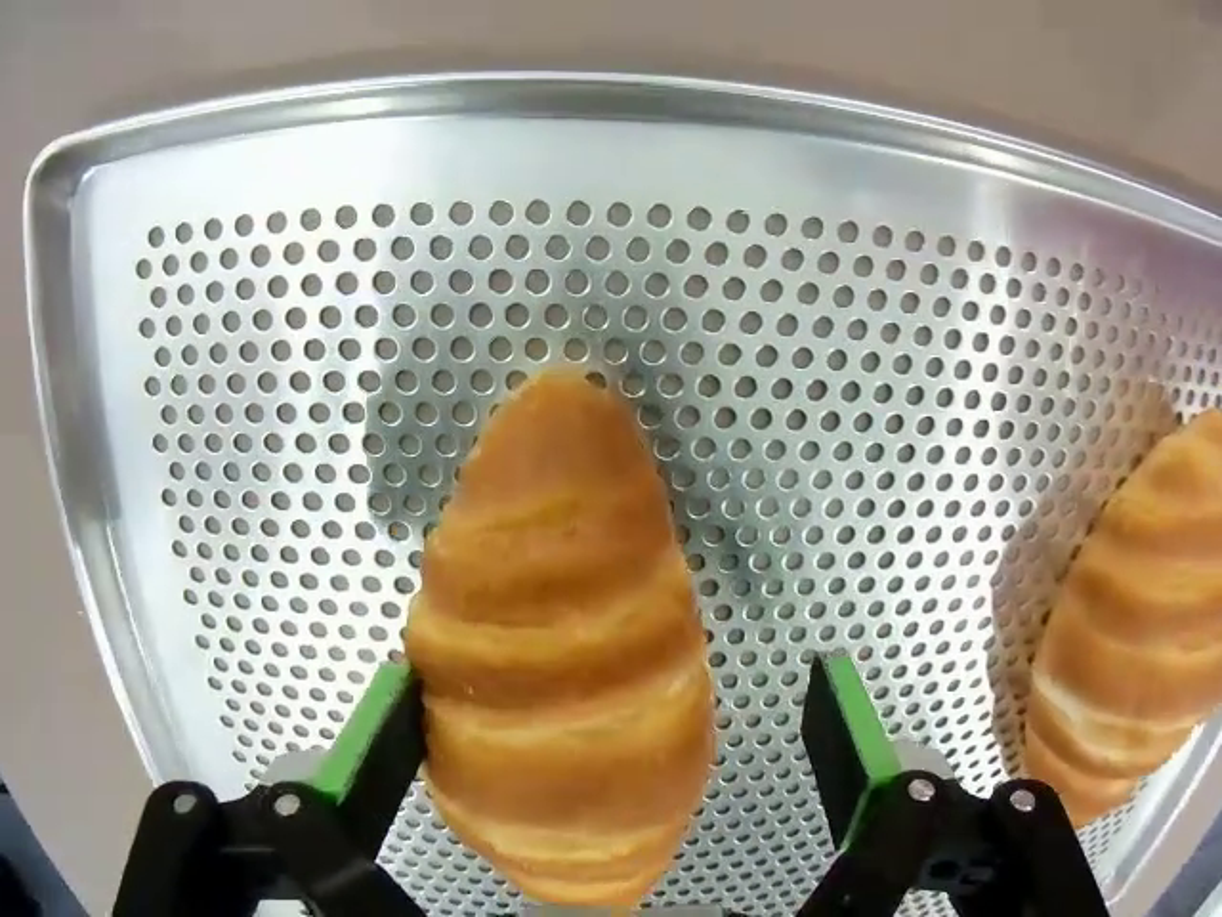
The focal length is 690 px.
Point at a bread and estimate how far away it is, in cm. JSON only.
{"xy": [558, 635], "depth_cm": 11.9}
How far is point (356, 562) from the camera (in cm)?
15.4
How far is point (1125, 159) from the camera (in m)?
0.131
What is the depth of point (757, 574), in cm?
16.1
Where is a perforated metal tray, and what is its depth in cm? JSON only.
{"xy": [898, 335], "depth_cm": 14.4}
